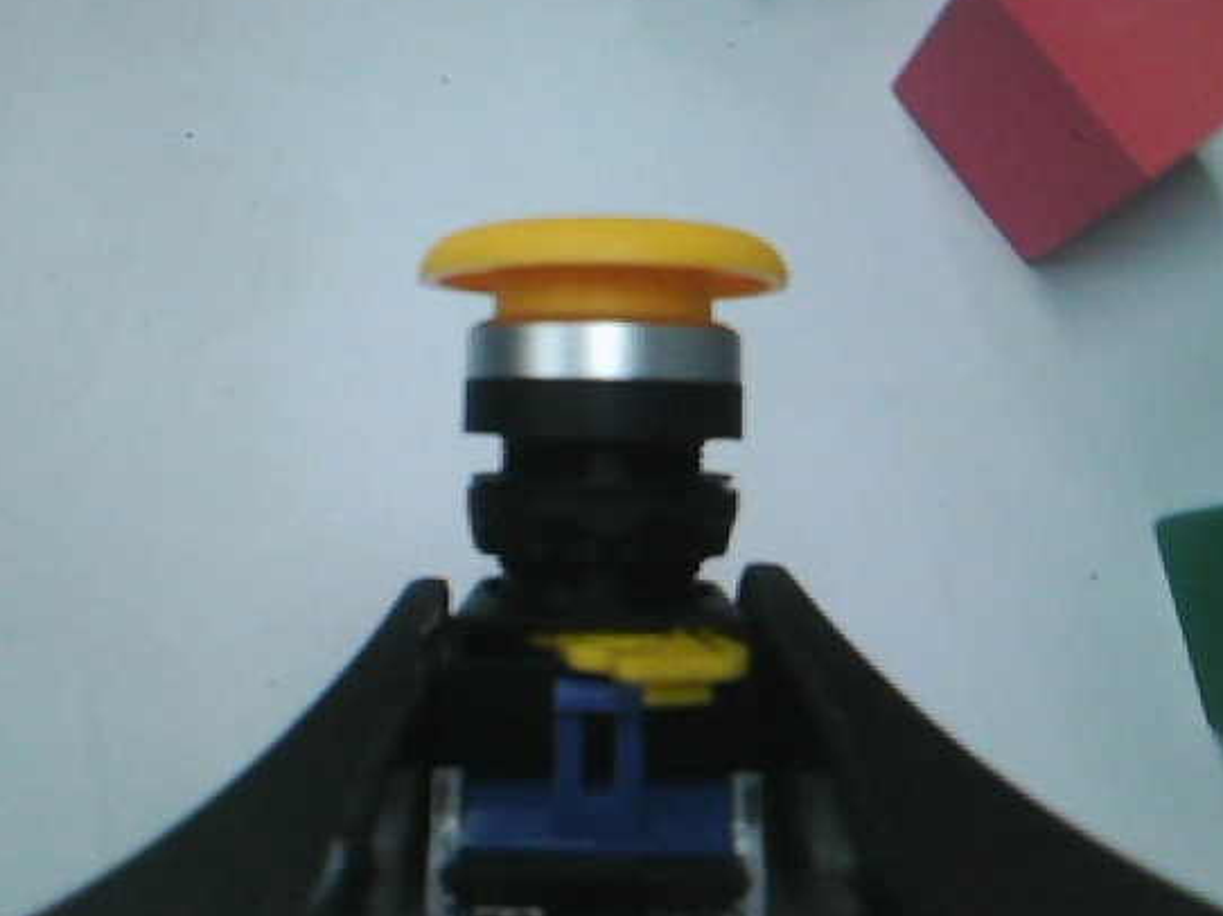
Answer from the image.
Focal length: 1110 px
The physical length of the yellow cap seen at 574,267 comes to roughly 3.6 cm.
From the camera's viewpoint, the closer of the base block seen at 1129,21 and the yellow cap seen at 574,267 is the yellow cap.
